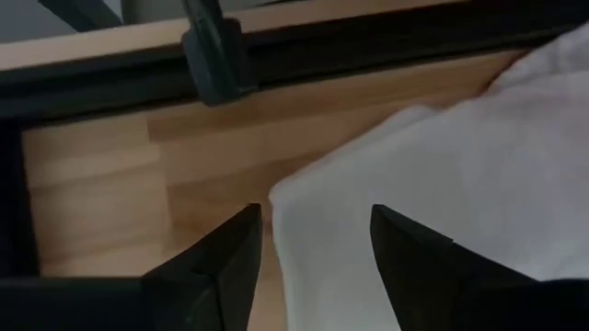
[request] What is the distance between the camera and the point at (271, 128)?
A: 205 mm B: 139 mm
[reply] B
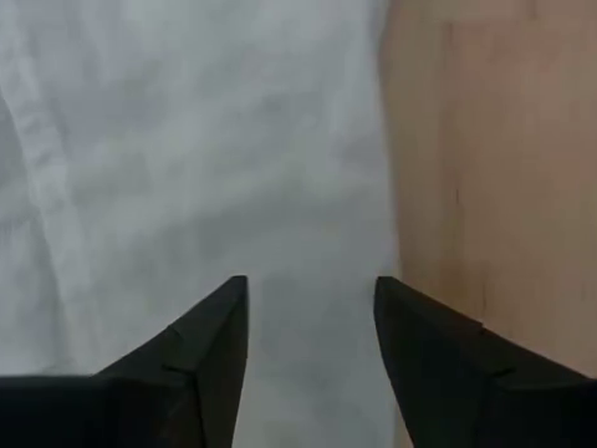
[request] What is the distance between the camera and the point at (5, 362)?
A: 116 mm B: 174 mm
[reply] A
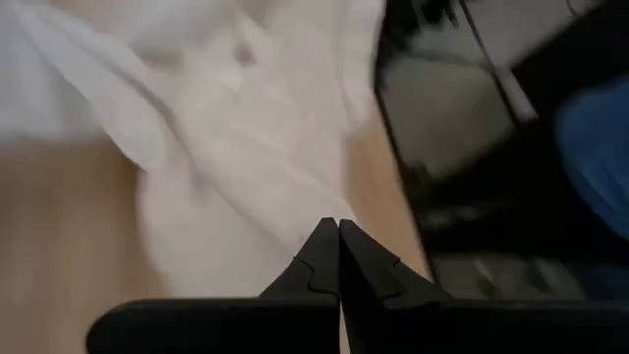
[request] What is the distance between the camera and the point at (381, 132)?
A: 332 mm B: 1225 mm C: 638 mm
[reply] C
